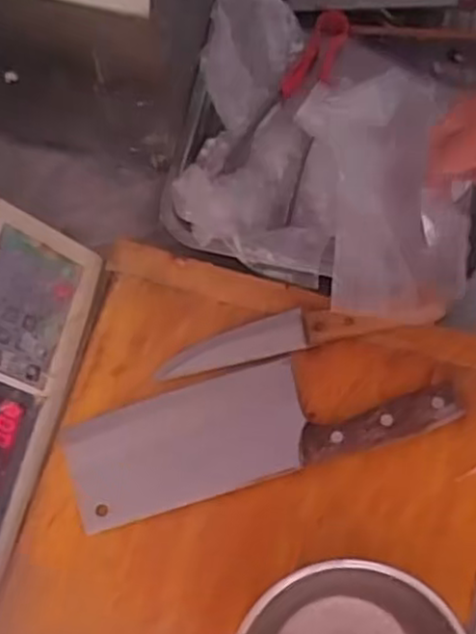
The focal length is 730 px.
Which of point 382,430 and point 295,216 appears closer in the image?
point 382,430

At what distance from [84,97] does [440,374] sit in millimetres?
361

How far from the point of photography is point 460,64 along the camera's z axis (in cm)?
77.3

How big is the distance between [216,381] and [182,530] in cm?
12.3

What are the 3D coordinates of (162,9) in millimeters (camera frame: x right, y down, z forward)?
(-55, -220, 578)

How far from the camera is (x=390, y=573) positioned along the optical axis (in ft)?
1.554

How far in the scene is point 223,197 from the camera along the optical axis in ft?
2.128

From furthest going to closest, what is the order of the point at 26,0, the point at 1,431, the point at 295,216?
the point at 295,216 → the point at 1,431 → the point at 26,0

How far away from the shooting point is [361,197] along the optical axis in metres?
0.547

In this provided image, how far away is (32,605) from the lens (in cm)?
53.8

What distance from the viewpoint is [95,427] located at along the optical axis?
1.910ft

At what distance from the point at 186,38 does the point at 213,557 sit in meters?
0.409

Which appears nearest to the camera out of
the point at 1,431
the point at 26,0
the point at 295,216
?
the point at 26,0

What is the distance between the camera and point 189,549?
0.550 metres

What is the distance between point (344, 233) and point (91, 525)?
297mm

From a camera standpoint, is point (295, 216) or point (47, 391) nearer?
point (47, 391)

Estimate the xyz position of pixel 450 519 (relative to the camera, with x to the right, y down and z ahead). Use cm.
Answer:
(17.0, 16.3, 55.9)

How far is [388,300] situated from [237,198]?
0.169 meters

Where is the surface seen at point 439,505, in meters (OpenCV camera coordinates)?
(0.163, 0.153, 0.565)

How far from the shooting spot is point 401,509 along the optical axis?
0.567 m

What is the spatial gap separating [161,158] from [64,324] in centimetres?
17.2

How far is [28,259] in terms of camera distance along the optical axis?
23.89 inches
